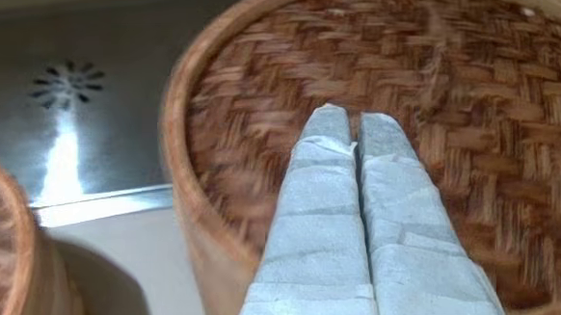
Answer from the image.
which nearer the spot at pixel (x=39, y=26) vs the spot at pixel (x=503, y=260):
the spot at pixel (x=503, y=260)
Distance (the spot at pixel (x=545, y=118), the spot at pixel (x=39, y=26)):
66 cm
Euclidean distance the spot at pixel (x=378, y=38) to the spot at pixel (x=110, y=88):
42 cm
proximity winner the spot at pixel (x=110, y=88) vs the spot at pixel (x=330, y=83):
the spot at pixel (x=330, y=83)
